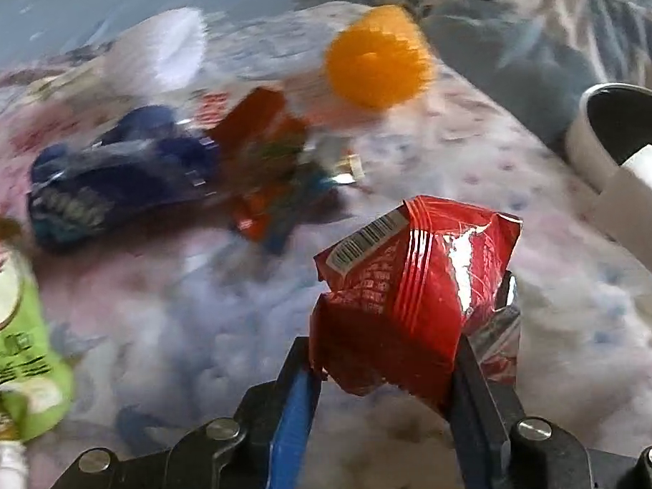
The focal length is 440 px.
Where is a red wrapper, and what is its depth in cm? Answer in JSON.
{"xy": [412, 295], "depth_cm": 10.4}
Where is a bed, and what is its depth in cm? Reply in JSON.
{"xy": [648, 409], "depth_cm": 15.5}
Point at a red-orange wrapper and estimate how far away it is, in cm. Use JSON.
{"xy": [269, 166], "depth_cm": 19.9}
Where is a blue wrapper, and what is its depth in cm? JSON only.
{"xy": [119, 177], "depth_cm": 17.0}
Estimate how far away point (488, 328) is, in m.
0.115
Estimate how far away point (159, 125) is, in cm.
18.3
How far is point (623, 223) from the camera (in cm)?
14.9
